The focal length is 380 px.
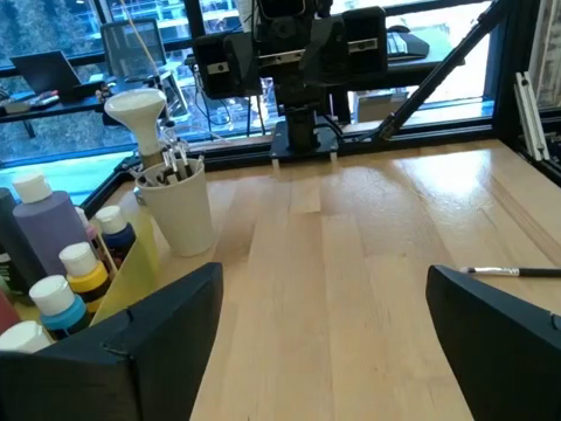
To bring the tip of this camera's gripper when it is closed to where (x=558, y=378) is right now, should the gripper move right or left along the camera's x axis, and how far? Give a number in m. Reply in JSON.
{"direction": "right", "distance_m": 0.033}

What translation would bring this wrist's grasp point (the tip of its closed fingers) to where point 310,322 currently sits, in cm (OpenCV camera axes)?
(1.7, 8.8, 25.7)

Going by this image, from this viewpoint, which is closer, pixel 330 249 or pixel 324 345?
pixel 324 345

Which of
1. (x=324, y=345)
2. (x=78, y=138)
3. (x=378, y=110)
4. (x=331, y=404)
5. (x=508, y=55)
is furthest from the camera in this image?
(x=78, y=138)

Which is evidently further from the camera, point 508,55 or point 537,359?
point 508,55

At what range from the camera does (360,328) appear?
35.1cm

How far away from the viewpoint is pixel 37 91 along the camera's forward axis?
7.137ft

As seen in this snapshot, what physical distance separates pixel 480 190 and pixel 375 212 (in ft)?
0.510

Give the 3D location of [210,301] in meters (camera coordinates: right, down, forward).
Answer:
(-0.017, 0.023, 0.094)

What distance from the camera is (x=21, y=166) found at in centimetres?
357.3

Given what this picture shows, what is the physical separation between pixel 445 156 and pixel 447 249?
0.881ft

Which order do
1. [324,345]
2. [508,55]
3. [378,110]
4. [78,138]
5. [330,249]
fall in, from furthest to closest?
[78,138] > [378,110] > [508,55] > [330,249] > [324,345]

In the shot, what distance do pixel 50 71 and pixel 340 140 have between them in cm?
209.0

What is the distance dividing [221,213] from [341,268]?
9.11 inches

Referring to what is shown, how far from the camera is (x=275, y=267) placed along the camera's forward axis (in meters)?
0.450

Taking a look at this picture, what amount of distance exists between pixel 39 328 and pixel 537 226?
50.9cm

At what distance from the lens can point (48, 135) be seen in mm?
3414

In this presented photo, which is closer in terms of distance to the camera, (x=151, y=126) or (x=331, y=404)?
(x=331, y=404)

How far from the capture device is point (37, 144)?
3.461 m

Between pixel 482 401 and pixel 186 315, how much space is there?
0.066 metres

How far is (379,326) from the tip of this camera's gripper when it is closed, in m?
0.266

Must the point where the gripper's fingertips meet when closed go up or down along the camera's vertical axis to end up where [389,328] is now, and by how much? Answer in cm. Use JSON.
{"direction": "down", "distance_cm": 8.8}

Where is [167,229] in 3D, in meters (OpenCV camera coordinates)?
(-0.139, 0.024, 0.471)

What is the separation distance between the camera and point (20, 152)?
3508mm

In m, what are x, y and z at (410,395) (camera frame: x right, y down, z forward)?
(0.100, 0.143, 0.285)

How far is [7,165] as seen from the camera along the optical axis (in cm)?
357.1

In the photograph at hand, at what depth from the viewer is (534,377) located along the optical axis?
6.4 centimetres
